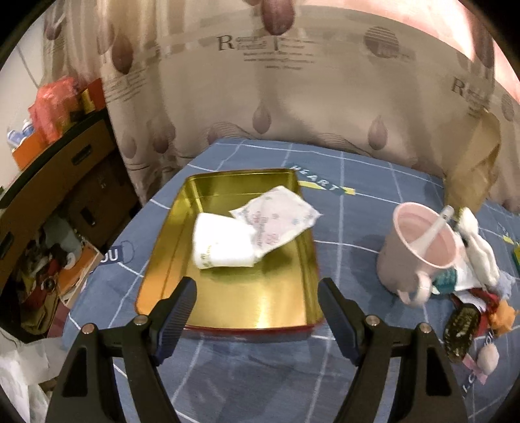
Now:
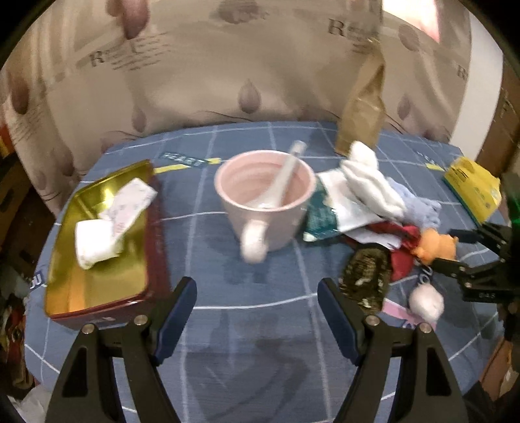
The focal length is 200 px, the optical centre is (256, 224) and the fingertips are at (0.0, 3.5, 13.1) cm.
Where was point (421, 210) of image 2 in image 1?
[504, 283]
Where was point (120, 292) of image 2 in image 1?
[239, 308]
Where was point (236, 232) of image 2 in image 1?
[385, 273]
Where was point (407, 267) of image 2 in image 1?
[483, 328]
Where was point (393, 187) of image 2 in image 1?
[495, 261]
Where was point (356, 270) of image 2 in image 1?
[459, 324]
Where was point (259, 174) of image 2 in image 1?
[409, 224]
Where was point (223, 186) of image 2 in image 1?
[399, 230]
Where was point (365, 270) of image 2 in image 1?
[464, 325]
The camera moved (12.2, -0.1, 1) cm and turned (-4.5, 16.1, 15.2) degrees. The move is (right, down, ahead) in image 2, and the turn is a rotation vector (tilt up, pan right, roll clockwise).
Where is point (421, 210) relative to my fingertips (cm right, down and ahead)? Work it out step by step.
Same point in image 1: (504, 283)
Lens distortion: too large to triangulate
Depth by eye ≈ 18.6 cm
Right of the camera ≈ 20.6 cm
Down from the camera ≈ -1.7 cm
Offset = (right, down, depth) − fingertips = (20.6, -1.7, 18.6) − (0.0, 3.5, 13.1) = (20.6, -5.2, 5.5) cm
Between the fingers? no
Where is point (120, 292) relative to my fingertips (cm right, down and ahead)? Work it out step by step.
Same point in image 1: (239, 308)
Lens distortion: too large to triangulate
Depth by eye ≈ 19.1 cm
Right of the camera ≈ -16.6 cm
Down from the camera ≈ 8.3 cm
Offset = (right, down, depth) − fingertips = (-16.6, 8.3, 19.1) − (0.0, 3.5, 13.1) = (-16.6, 4.8, 6.0) cm
Between the fingers? no
